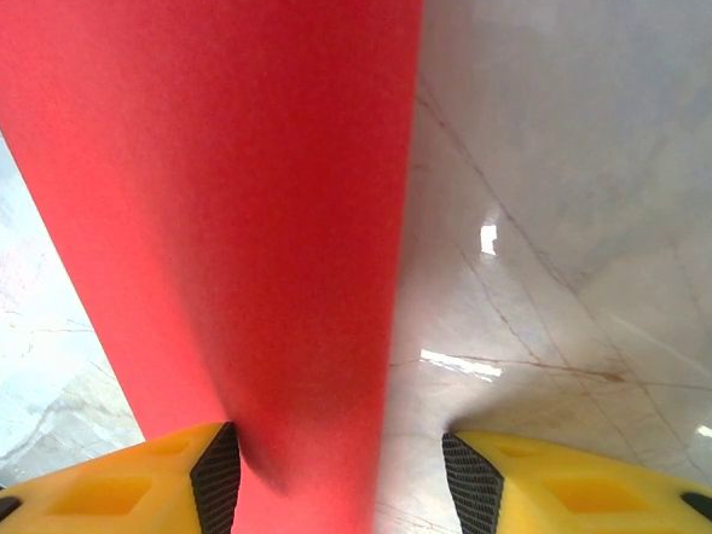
The point at column 397, row 386 is how far from the camera, in mm? Digits only. 88
Say which is nearer to the lens: the table at column 562, row 216 or the point at column 524, row 440. table at column 562, row 216
For the point at column 595, row 102 and the point at column 665, row 460, which is farther from the camera? point at column 665, row 460
